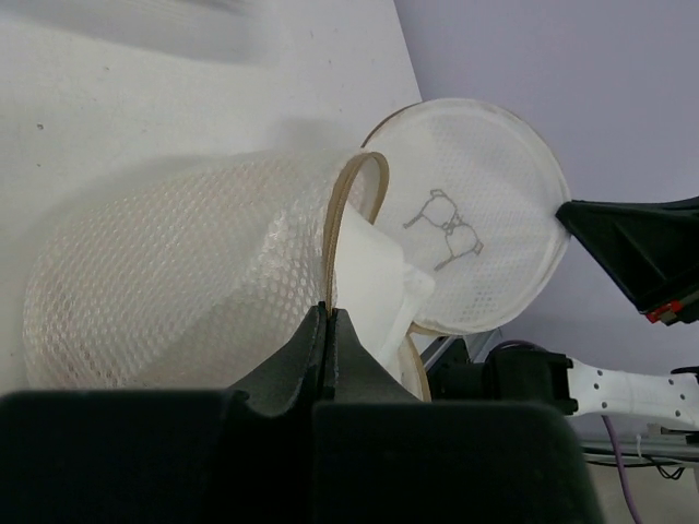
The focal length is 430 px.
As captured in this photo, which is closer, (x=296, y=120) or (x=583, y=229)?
(x=583, y=229)

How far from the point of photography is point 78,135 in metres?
0.250

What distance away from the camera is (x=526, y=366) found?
0.472 metres

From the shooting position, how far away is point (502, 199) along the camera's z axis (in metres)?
0.301

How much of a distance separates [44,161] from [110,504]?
0.265 m

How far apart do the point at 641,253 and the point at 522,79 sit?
19.74 inches

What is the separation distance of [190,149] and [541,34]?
59.9cm

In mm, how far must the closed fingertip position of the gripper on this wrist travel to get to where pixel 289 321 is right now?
26

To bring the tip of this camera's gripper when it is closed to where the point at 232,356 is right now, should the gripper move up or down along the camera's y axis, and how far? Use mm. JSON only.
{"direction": "down", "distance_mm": 20}

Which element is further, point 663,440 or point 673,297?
point 663,440

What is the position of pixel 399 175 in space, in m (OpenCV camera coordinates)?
(0.035, -0.061, 0.292)

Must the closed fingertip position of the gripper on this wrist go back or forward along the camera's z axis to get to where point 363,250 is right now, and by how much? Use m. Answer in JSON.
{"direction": "forward", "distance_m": 0.056}

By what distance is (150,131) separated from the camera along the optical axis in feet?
0.952

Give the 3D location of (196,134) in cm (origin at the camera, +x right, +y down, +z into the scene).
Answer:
(-11.5, -9.8, 32.2)

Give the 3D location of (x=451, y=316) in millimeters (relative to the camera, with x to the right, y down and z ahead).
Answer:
(71, 35, 293)

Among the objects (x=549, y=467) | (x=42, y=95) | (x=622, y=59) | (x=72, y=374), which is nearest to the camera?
(x=549, y=467)

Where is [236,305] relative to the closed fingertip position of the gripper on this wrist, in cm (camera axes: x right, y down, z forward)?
(-3.9, -0.1, 2.5)

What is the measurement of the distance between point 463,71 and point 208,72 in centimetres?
52.2

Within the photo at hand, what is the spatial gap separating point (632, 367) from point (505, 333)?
0.681 feet

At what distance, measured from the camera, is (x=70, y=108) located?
250 mm

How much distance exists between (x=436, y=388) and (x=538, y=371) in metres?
0.125

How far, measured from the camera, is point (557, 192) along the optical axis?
29.5 centimetres

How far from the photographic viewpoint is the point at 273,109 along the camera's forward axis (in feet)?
1.317

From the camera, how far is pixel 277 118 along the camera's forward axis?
403 millimetres

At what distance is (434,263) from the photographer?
30.0 cm

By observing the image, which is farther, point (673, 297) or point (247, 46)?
point (247, 46)

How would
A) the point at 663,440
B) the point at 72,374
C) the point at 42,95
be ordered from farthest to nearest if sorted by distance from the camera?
the point at 663,440 → the point at 42,95 → the point at 72,374
